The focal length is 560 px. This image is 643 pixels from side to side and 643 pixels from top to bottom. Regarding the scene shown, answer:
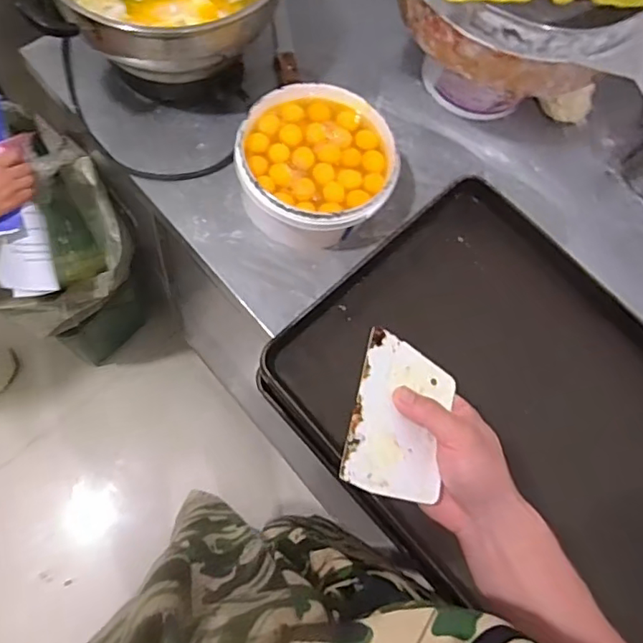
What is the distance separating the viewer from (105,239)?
0.951 m

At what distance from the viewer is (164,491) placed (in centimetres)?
142.8

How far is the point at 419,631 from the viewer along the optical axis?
33.4cm

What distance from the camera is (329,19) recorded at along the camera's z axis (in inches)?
35.84

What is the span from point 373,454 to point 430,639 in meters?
0.134

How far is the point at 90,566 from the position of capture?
1.317 meters

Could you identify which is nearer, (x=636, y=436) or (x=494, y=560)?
(x=494, y=560)

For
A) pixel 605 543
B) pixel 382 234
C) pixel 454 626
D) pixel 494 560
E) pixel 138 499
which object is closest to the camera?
pixel 454 626

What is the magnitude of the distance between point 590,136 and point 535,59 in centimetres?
30.8

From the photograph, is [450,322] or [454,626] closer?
[454,626]

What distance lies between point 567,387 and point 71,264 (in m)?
0.817

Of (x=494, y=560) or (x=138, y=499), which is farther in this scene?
(x=138, y=499)

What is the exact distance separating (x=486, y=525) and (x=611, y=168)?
679 millimetres

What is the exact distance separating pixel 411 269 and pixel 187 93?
1.380ft

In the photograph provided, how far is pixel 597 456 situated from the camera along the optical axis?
0.730 metres

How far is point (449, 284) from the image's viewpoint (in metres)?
0.753

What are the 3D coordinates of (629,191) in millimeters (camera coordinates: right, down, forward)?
(460, -202, 903)

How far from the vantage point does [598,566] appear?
70.3 centimetres

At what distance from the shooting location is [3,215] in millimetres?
785

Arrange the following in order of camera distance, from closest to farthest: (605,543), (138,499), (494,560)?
(494,560)
(605,543)
(138,499)

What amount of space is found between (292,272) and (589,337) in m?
0.377

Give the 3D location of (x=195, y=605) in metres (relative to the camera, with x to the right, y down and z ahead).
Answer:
(-0.121, 0.264, 0.535)

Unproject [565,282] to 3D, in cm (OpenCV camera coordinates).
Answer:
(30.1, -5.2, 74.6)
